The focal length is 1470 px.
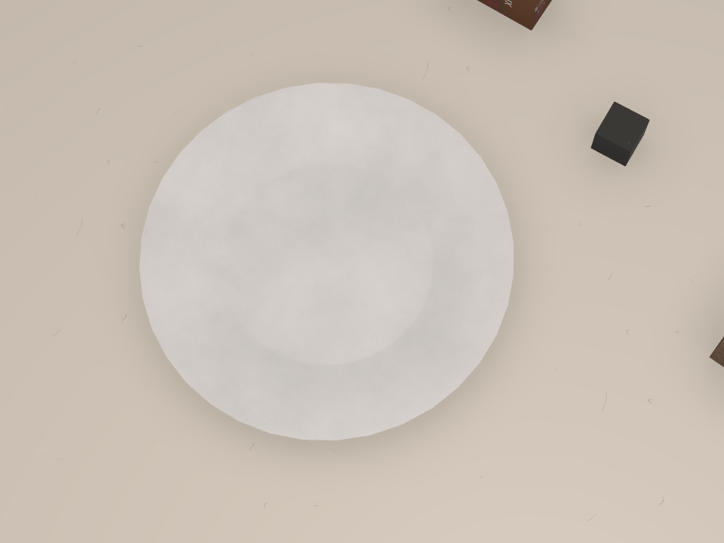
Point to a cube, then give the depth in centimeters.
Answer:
(620, 133), 88.5 centimeters

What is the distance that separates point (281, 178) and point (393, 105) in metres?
0.08

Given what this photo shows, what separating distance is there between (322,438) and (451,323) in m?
0.10

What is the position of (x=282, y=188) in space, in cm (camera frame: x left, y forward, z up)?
(4.9, 90.3, 5.1)

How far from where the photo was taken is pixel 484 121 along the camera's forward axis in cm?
91.6

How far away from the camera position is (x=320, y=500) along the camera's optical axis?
0.85m

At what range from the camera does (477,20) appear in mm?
936

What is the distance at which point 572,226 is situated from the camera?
2.933 feet

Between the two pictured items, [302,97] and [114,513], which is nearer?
[114,513]

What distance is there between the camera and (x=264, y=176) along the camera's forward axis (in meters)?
0.90

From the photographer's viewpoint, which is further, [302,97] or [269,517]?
[302,97]

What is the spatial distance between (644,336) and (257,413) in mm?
233

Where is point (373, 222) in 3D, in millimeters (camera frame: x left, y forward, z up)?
(-7, 895, 30)

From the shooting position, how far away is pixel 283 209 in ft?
2.95

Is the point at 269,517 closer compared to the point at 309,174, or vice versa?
the point at 269,517

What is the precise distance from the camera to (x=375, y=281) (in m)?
0.88

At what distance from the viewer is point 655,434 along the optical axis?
33.69 inches

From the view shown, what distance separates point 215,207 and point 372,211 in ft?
0.31
